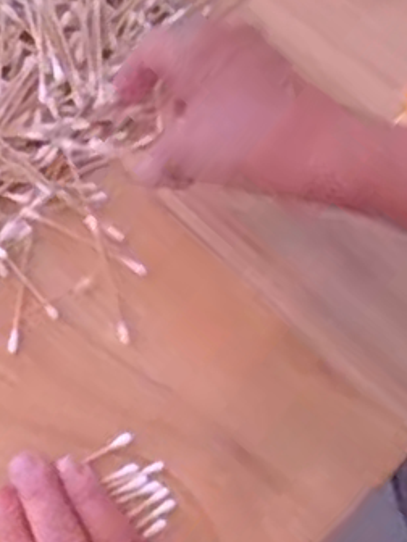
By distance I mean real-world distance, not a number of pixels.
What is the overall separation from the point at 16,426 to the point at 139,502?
72mm

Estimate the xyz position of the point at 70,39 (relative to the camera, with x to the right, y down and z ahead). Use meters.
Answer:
(-0.074, -0.129, 0.518)

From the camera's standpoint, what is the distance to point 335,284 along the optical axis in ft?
1.60

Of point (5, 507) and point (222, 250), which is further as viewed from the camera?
point (222, 250)

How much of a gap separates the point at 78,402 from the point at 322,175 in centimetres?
17.5

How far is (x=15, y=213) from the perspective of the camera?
0.49 metres

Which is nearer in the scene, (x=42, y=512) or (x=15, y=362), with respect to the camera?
(x=42, y=512)

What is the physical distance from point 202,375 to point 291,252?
3.25 inches

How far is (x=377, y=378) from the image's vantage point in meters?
0.47

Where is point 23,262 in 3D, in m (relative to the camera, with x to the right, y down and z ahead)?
(-0.094, -0.005, 0.486)

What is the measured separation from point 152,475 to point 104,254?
0.391ft

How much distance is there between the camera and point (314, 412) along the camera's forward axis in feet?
1.52

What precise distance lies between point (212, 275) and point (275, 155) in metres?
0.13

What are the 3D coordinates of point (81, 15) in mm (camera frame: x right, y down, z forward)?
(-69, -146, 529)

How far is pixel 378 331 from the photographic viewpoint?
47.6cm

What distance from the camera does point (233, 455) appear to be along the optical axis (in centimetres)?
45.0

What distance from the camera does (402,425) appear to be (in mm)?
457

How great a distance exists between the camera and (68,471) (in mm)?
434

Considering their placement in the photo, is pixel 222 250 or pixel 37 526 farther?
pixel 222 250

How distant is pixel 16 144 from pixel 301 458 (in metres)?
0.22

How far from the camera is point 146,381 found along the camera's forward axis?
0.47 metres
